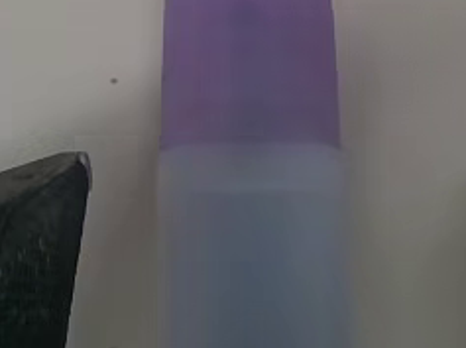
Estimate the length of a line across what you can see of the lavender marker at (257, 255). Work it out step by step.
True size: about 2.4 cm
Opposite edges: (160, 255), (345, 255)
Size in pixels = 345 - 160 = 185 px
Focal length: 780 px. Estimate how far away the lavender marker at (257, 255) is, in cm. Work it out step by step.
Distance from the camera = focal length * true size / size in pixels = 780 * 2.4 / 185 = 10.1 cm
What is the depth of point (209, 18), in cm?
11.3
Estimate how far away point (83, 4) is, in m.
0.133
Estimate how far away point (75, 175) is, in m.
0.103
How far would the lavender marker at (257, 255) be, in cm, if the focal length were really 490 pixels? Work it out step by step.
Distance from the camera = focal length * true size / size in pixels = 490 * 2.4 / 185 = 6.4 cm
